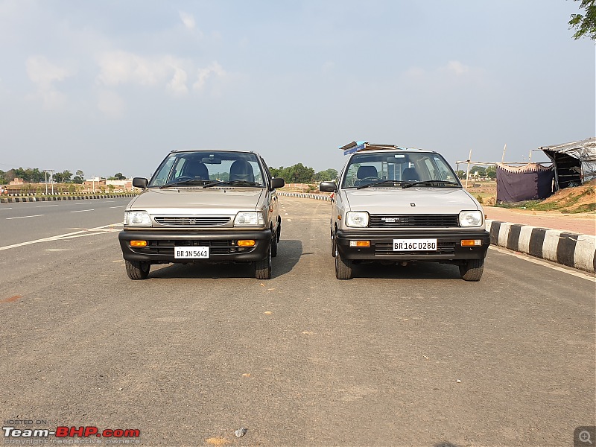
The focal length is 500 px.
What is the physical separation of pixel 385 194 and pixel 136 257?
3.08 m

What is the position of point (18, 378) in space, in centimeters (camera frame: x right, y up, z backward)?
(-169, -94, -302)

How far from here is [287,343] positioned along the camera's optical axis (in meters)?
3.73

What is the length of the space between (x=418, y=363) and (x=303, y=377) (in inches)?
32.3

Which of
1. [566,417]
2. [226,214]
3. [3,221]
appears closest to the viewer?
[566,417]

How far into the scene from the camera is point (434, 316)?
14.9ft

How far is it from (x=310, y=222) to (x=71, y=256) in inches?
375

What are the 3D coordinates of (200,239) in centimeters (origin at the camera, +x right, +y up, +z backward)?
(-110, -18, -562)

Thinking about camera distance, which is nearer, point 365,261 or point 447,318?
point 447,318

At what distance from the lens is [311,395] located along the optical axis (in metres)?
2.80

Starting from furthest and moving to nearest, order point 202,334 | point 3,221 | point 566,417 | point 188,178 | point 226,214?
point 3,221 > point 188,178 > point 226,214 > point 202,334 > point 566,417

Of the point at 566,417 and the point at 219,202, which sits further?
the point at 219,202

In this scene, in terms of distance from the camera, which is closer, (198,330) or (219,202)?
(198,330)

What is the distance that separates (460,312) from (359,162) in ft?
10.3

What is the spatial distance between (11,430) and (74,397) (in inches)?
15.4

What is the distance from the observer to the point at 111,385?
292 cm

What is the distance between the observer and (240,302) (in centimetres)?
502

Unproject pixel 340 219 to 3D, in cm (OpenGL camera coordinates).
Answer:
(52, 5, -608)

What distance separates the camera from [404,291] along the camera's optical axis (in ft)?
18.4

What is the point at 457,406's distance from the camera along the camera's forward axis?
8.85ft

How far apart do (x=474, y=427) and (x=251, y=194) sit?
431 centimetres

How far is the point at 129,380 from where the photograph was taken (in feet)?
9.84

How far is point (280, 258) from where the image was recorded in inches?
325
